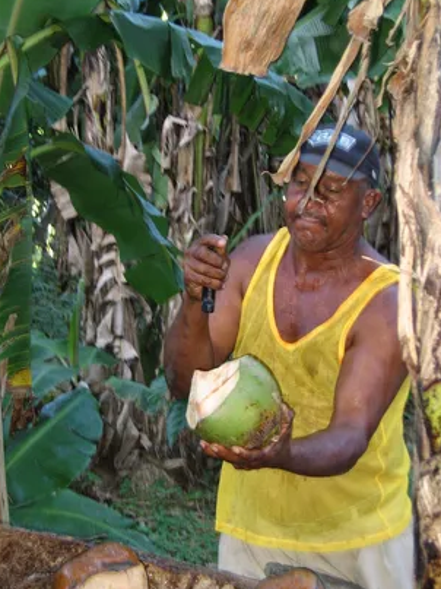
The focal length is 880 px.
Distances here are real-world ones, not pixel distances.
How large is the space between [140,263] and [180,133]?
64.6 inches

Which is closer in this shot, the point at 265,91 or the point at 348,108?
the point at 348,108

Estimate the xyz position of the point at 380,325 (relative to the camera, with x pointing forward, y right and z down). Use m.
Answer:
(2.18, 0.39, 0.07)

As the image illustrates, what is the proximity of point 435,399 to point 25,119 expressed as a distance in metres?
2.36

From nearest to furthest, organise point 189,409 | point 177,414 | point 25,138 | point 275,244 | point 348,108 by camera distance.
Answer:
point 348,108 < point 189,409 < point 275,244 < point 25,138 < point 177,414

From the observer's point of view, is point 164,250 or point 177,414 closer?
point 164,250

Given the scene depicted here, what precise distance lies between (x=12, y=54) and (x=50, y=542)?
1.71m

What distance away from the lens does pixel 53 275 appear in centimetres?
911

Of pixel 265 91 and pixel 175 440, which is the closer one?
pixel 265 91

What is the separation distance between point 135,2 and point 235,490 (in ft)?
12.6

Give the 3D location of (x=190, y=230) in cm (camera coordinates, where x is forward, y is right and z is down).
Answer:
(516, -18, -38)

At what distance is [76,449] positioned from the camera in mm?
3391

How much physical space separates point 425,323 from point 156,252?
8.72ft

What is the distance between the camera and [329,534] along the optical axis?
7.58ft

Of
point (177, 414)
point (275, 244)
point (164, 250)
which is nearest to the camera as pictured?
point (275, 244)

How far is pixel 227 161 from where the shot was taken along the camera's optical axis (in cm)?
612

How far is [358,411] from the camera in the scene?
209 cm

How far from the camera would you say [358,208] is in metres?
2.32

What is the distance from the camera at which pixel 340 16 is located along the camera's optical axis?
179 inches

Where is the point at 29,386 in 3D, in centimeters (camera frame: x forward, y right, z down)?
(363, -79, 38)

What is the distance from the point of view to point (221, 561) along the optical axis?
247cm

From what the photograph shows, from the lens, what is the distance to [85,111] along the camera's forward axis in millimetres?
5076

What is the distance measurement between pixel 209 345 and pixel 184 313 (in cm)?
14
